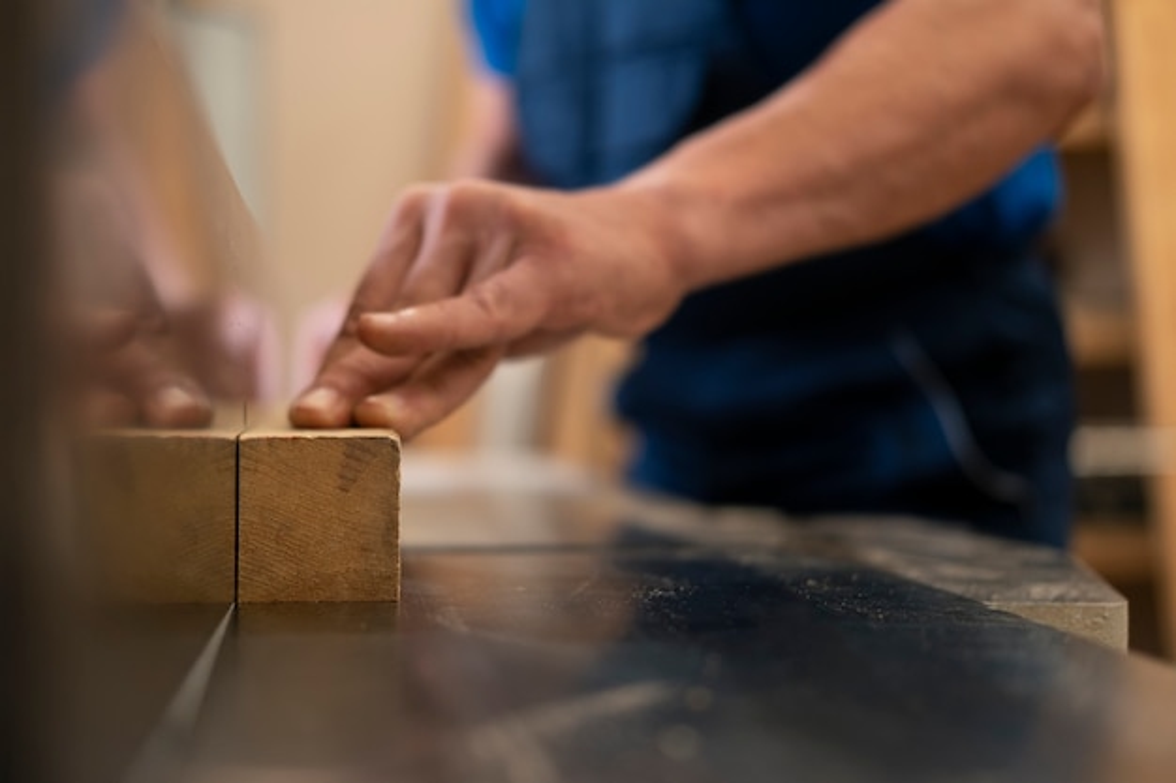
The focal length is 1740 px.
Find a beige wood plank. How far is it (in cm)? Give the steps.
Position in the image: (318, 517)
Endpoints: (310, 601), (327, 432)
Apparent span = √((327 − 310)² + (601 − 432)²) = 170 px
Physical span ≈ 4.8 cm
Distance from the camera = focal length × physical span ÷ apparent span = 1740 × 4.8 ÷ 170 = 49.1 cm
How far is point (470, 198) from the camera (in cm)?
59.1
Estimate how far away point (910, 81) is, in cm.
64.3
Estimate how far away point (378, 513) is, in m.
0.494
